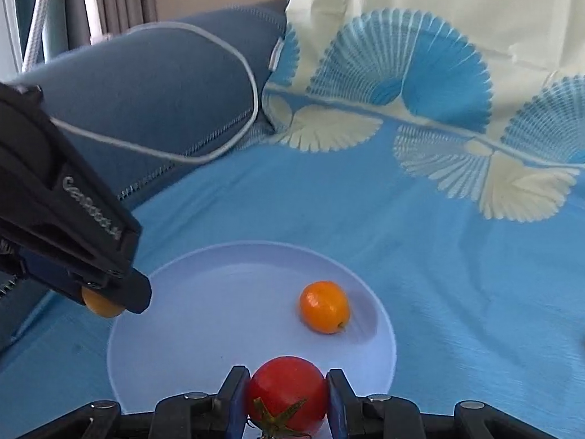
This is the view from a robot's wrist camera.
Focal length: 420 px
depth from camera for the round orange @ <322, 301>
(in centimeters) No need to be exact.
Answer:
The range from the camera to the round orange @ <322, 301> is 29 centimeters.
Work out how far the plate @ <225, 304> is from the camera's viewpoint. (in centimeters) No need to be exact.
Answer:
The camera sees the plate @ <225, 304> at a depth of 32 centimeters.
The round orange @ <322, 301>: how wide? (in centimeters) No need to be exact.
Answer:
The round orange @ <322, 301> measures 3 centimeters across.
